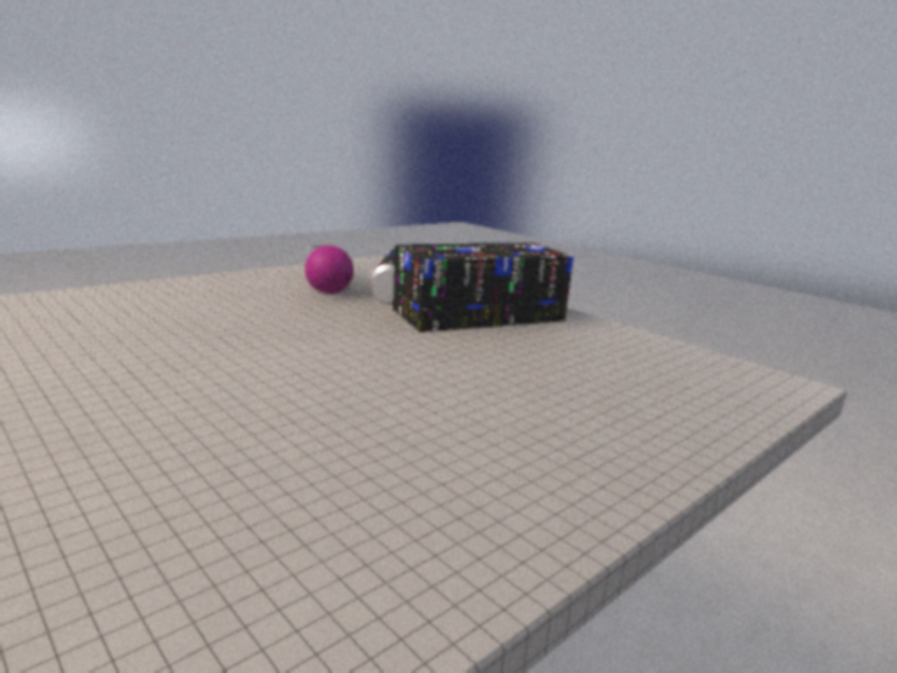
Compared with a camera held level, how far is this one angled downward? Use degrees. 18
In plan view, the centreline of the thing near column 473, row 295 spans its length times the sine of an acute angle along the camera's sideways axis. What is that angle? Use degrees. 65
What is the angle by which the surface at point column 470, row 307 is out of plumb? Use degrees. 0
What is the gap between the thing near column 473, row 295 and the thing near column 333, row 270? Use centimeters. 7.8
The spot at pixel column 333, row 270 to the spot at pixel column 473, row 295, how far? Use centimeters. 20.2
